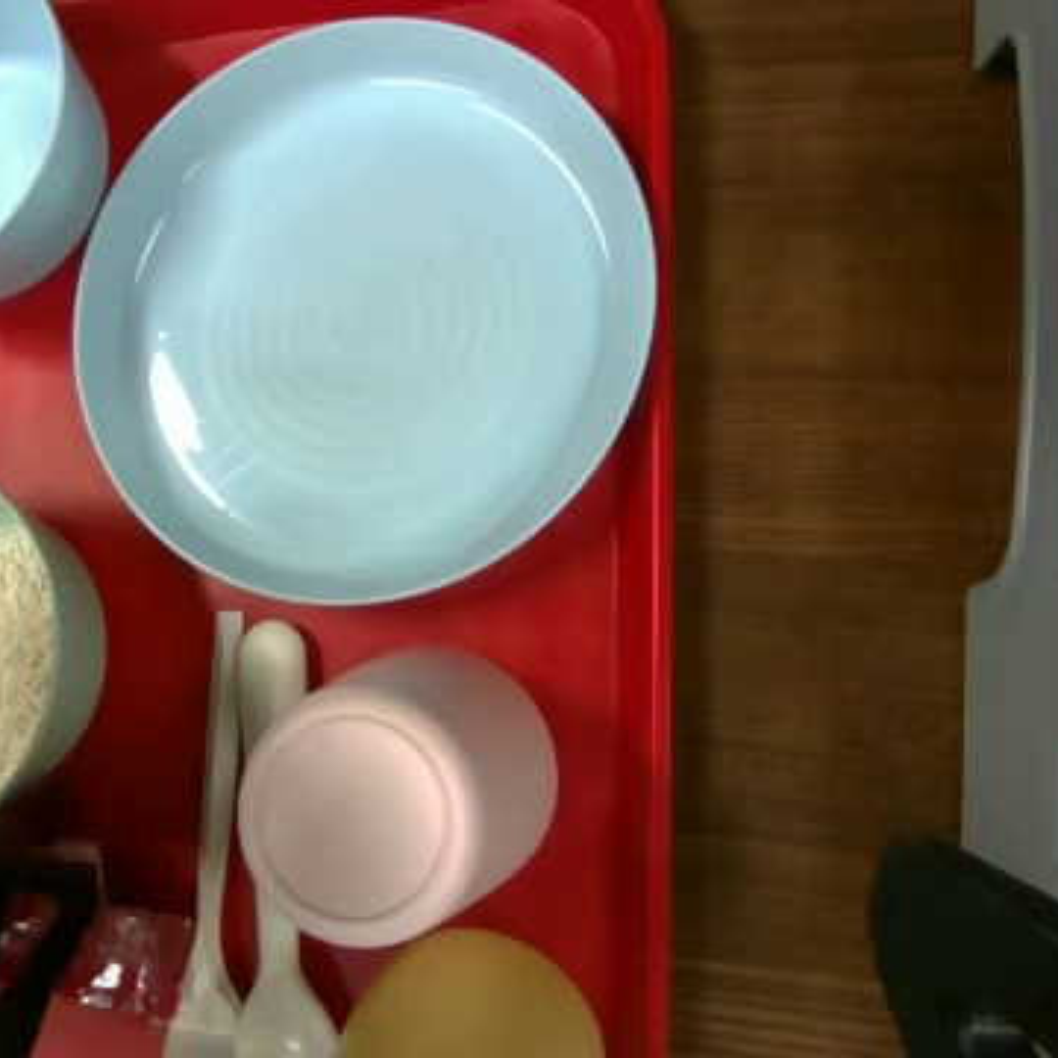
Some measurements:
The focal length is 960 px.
Tell me if the plate would slide into a 8.6 cm opening without touching the sides. no
